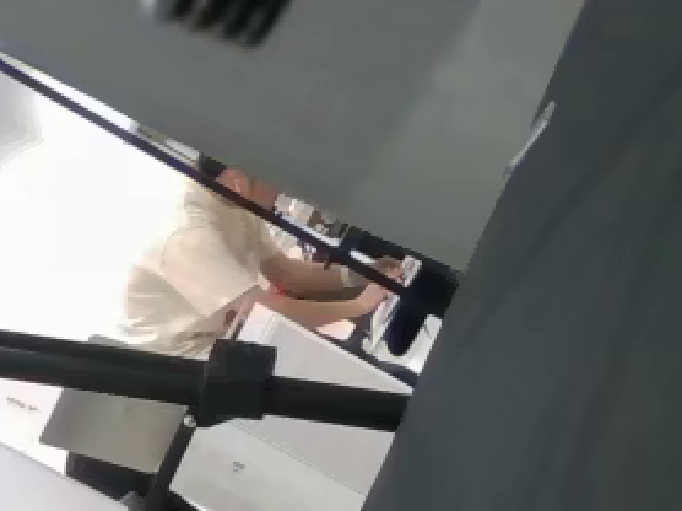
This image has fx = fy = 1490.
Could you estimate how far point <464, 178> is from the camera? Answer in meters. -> Somewhere near 1.77 m.
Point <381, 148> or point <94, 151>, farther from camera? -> I'd go with point <94, 151>.
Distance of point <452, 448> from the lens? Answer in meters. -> Roughly 0.51 m.
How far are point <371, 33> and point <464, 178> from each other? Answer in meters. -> About 0.22 m apart.
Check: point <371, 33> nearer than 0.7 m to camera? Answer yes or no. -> No
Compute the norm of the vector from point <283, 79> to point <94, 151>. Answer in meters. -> Approximately 4.91 m.
